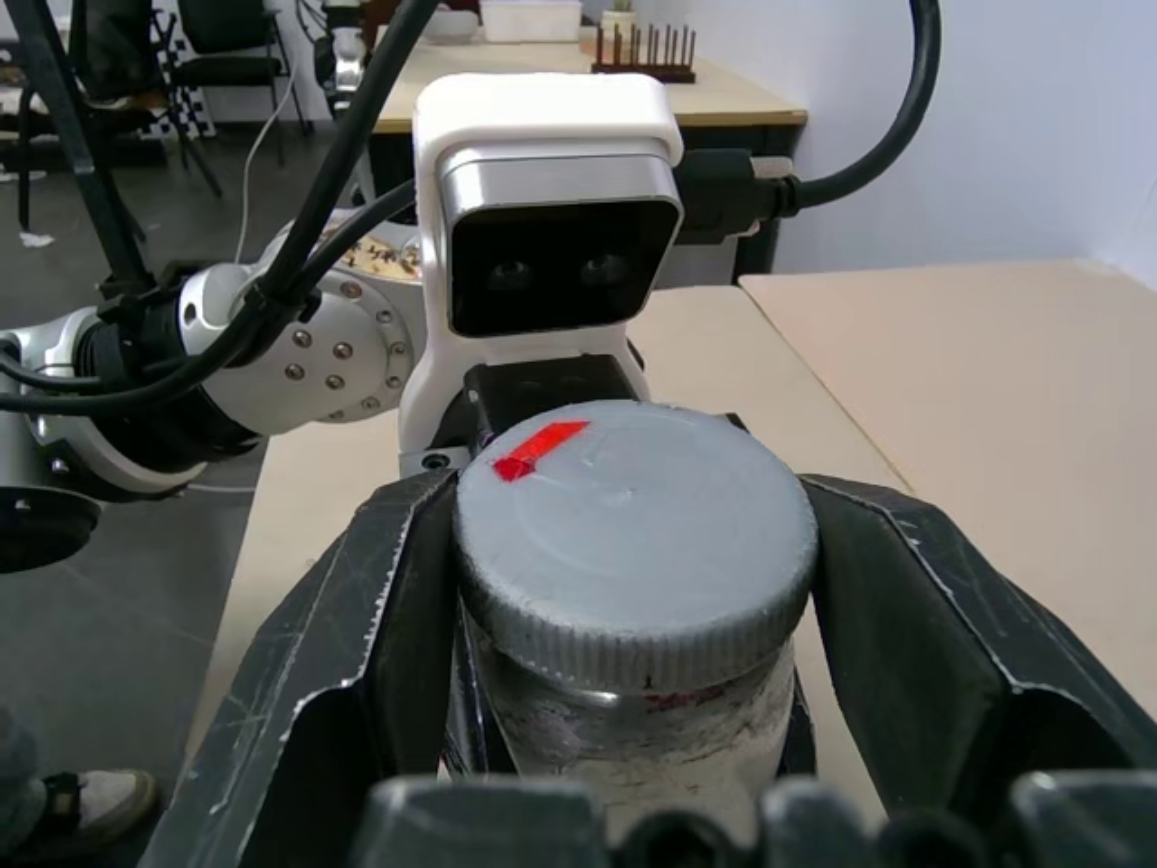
Quick one: is the lid under 3 cm wide? (Y/N) -> N
